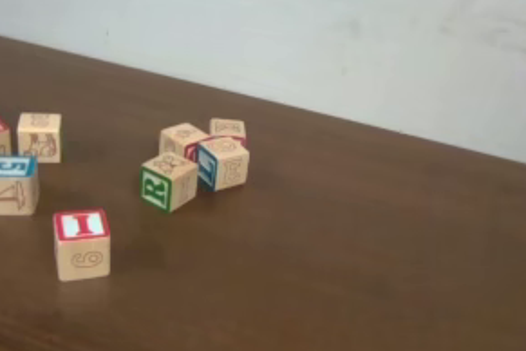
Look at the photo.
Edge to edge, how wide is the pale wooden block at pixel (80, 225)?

0.03 meters

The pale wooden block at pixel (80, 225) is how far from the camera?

0.35 meters

